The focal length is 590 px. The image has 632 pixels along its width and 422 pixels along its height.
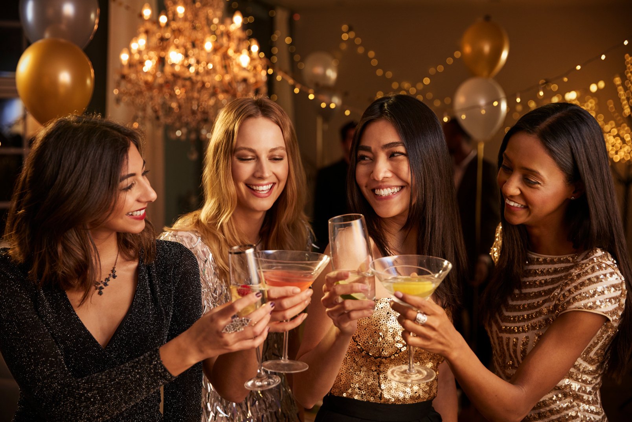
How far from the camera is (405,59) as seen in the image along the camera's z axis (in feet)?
31.7

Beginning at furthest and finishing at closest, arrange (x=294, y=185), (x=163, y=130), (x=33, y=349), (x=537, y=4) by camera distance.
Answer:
(x=537, y=4) → (x=163, y=130) → (x=294, y=185) → (x=33, y=349)

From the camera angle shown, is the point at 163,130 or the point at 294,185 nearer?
the point at 294,185

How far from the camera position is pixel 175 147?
7652mm

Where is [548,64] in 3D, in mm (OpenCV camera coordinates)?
(3575, -2245, 9117)

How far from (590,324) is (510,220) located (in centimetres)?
41

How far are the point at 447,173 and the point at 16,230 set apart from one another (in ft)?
4.70

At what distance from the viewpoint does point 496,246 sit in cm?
223

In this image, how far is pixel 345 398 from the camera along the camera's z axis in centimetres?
201

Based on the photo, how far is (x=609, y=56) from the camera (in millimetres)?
8836

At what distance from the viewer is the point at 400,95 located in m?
2.16

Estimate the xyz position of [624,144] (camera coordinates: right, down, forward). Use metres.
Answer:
(3.85, -0.83, 7.42)

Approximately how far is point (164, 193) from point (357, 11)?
4737 mm

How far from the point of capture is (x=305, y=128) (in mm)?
10148

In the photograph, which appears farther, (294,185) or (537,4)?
(537,4)

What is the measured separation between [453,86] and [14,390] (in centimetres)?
818

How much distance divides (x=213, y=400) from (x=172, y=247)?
0.66 meters

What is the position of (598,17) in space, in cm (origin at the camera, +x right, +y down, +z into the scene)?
(429, -293, 901)

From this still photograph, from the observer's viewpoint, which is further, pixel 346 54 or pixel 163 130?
pixel 346 54

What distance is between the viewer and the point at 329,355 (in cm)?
180

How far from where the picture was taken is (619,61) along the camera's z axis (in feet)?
29.1

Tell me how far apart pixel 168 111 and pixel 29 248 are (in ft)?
14.1

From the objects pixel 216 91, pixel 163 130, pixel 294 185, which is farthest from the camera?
pixel 163 130
